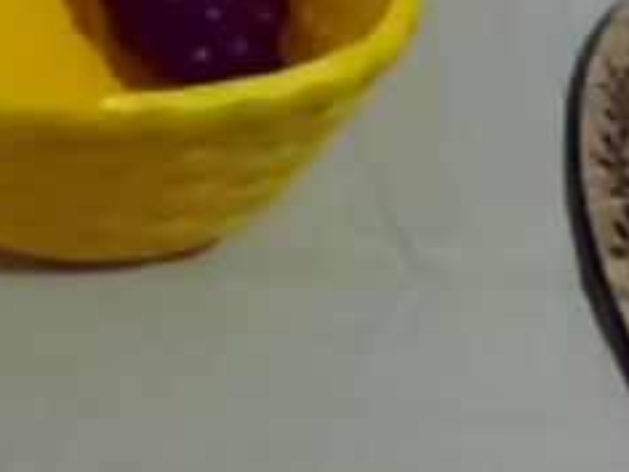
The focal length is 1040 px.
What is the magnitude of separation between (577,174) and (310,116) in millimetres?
169

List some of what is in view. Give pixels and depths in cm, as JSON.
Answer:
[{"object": "yellow basket", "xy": [102, 180], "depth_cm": 28.5}]

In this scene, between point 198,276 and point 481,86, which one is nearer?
point 198,276

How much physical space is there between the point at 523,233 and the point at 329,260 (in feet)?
0.261

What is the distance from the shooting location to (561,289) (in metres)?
0.386

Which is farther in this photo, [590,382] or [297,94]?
[590,382]

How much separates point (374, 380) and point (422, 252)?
56 mm

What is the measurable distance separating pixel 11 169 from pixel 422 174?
17.8 cm

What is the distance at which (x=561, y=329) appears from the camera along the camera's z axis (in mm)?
376

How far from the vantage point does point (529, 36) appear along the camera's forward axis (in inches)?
17.84

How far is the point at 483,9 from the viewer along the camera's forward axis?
0.457 meters

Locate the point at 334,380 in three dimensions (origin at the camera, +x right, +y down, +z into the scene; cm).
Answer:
(0.7, 4.9, 35.1)

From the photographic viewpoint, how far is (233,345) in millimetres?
351

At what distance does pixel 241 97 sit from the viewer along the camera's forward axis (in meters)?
0.263

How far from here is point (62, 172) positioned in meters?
0.278

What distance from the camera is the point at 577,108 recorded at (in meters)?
0.434

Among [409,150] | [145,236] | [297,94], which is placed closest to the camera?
[297,94]

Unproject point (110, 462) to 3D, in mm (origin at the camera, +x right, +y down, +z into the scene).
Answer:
(-65, 73, 321)
